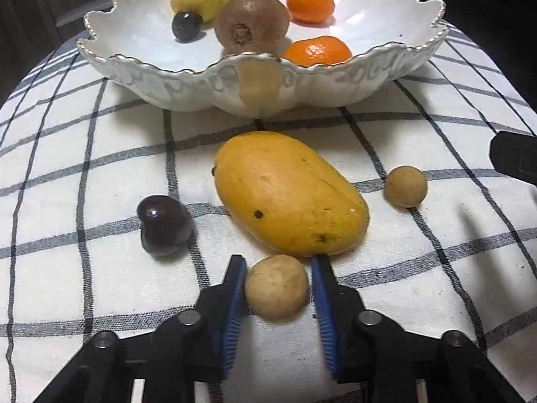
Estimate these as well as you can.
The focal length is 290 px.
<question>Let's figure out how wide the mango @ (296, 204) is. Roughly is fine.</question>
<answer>45 mm</answer>
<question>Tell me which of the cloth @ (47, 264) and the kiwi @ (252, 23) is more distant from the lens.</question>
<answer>the kiwi</answer>
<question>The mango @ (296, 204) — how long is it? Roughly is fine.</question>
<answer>73 mm</answer>
